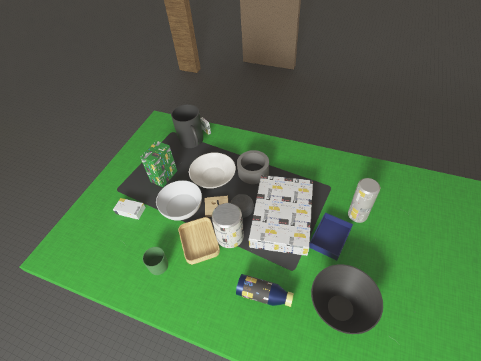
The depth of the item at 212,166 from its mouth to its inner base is 3.1 cm.
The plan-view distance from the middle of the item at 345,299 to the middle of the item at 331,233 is 18.3 cm.
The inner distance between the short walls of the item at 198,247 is 11.3 cm.
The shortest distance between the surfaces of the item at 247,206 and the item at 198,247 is 6.3 cm.
